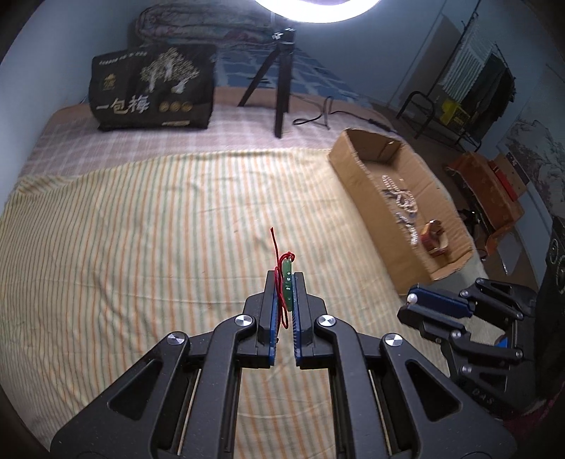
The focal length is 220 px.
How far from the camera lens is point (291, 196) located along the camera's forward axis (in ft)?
0.947

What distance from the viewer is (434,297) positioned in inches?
5.15

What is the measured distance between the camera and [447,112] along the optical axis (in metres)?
1.483

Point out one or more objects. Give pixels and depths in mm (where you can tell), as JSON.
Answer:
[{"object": "pearl", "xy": [411, 299], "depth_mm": 142}, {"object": "tripod", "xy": [281, 88], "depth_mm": 327}, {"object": "red cord", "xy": [274, 243]}, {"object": "green pendant", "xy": [287, 278], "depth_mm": 116}, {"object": "black printed bag", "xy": [152, 92], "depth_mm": 255}, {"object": "striped cloth", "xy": [141, 230], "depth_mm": 206}]

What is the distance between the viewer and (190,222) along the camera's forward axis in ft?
0.750

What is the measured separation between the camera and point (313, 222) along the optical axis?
27.4 centimetres

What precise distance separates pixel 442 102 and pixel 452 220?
2.257 meters

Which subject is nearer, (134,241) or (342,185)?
(134,241)

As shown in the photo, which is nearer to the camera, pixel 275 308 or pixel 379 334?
pixel 275 308

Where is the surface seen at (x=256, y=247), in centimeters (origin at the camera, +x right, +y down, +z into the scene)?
(-2.9, 2.7, 23.3)

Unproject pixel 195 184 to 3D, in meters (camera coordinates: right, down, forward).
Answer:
(-0.111, -0.049, 0.259)

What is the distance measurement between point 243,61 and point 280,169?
2.229 feet

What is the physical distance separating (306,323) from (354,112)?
628 millimetres

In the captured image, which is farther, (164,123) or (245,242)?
(164,123)

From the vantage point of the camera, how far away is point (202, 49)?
0.234m

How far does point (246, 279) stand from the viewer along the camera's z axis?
21.1 centimetres

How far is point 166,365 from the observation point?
51mm

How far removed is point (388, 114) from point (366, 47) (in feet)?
2.243
